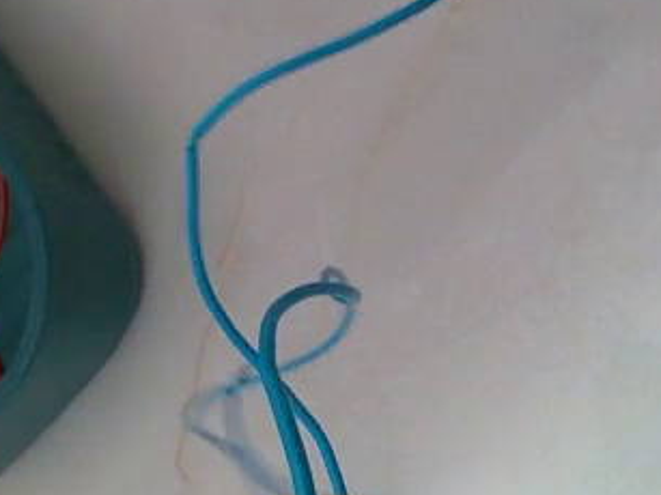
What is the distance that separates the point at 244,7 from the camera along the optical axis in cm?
29.9

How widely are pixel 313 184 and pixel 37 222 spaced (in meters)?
0.090

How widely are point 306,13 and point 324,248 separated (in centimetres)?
8.1

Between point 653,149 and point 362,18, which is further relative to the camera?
point 362,18

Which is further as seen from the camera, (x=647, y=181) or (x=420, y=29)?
(x=420, y=29)

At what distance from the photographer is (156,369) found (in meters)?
0.306

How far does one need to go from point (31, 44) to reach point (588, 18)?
217 mm

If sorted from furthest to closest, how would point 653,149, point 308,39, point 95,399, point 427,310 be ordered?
point 95,399, point 308,39, point 427,310, point 653,149

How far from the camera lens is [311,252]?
0.929 ft

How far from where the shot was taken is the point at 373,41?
278 mm

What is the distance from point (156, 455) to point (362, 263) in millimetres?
105

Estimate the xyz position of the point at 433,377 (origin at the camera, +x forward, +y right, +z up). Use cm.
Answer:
(26.4, 3.2, -4.0)

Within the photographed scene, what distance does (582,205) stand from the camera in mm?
249

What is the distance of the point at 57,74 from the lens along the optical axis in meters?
0.332

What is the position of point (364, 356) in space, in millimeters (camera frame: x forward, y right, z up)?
(273, 11, -35)

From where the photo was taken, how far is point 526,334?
25.3 centimetres

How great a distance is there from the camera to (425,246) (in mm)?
267

